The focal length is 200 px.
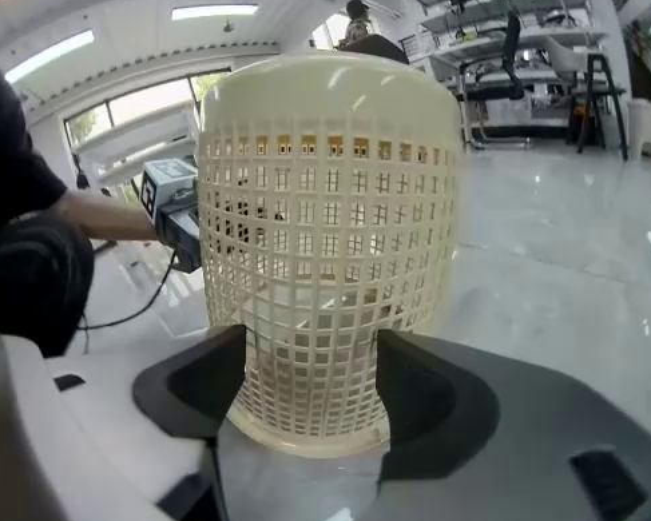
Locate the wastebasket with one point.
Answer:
[324, 273]

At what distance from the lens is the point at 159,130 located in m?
0.915

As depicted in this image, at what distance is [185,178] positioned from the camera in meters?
0.227

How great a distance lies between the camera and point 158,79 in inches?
82.62

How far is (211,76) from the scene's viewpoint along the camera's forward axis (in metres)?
2.800

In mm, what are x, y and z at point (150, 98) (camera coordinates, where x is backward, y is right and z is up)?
(-2277, -3317, 2987)

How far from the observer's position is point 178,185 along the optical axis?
0.726 ft

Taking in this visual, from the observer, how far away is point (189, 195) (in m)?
0.230

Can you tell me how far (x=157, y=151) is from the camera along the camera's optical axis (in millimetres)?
857

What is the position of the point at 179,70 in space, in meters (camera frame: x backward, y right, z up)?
(-2.220, -2.711, 3.485)

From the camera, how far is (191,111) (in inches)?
34.75

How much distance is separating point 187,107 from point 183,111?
0.035m
